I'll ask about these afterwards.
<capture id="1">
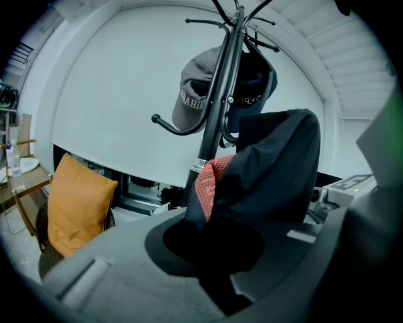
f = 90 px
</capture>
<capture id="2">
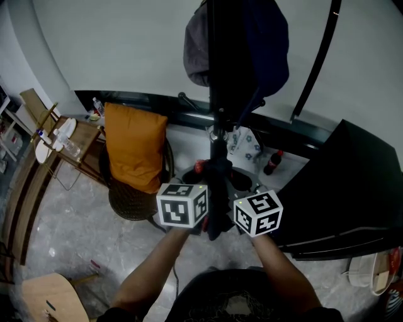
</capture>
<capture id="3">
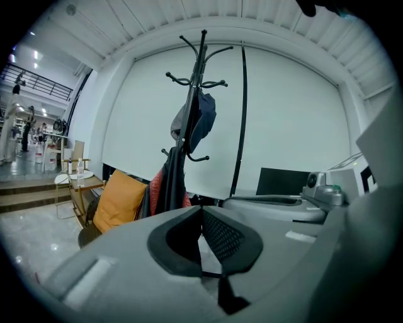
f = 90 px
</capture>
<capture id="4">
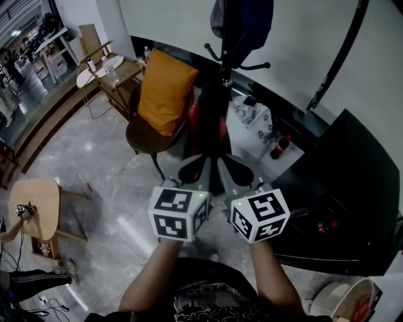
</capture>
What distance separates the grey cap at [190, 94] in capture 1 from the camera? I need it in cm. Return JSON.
{"result_cm": 18.0}
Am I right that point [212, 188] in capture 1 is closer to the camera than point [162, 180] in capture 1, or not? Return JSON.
{"result": true}
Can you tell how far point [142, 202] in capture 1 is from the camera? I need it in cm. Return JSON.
{"result_cm": 71.8}
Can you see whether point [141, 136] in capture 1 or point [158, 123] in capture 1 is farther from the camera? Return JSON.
{"result": "point [141, 136] in capture 1"}
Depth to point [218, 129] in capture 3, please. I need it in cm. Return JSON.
{"result_cm": 73.3}
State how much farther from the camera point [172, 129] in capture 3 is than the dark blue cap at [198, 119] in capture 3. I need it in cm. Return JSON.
{"result_cm": 7.5}
